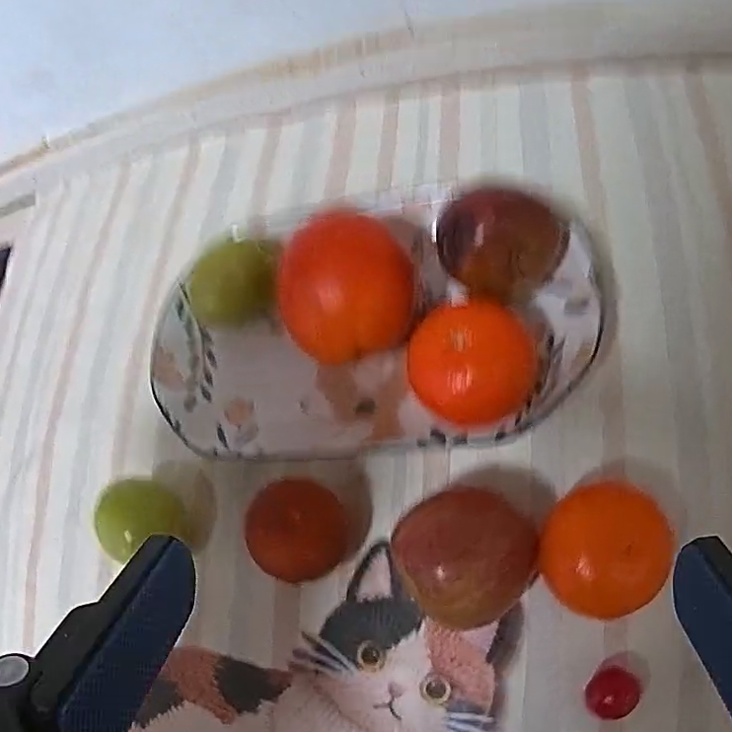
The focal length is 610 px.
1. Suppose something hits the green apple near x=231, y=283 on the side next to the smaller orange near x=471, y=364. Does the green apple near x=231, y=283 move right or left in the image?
Left.
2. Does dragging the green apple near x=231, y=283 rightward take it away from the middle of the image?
No.
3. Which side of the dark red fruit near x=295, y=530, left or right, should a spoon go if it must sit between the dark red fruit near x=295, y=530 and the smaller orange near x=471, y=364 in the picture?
Right.
